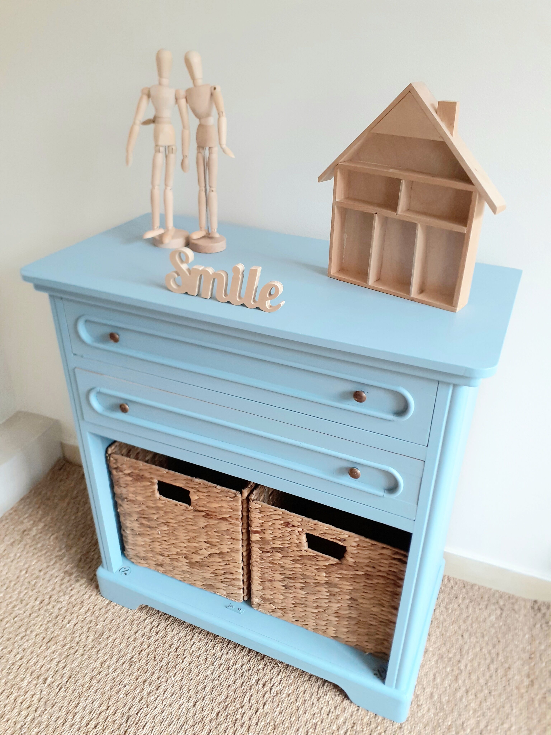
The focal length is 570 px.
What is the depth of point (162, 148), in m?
0.957
